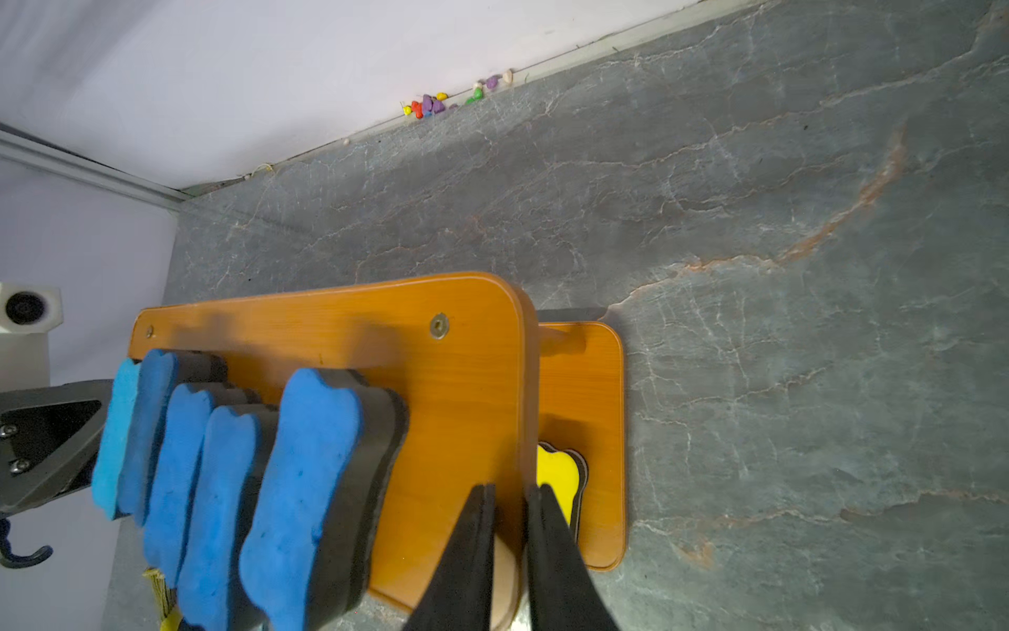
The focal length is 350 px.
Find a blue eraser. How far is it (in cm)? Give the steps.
Location: (124, 386)
Endpoints: (102, 509), (127, 359)
Size in the image = √((127 − 102)² + (509 − 359)²) = 152 px
Physical size ≈ 7.3 cm
Distance from the camera = focal length × physical size / size in the image = 350 × 7.3 / 152 = 16.8 cm
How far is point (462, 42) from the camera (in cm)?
29.0
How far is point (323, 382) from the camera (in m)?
0.097
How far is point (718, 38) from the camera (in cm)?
23.0
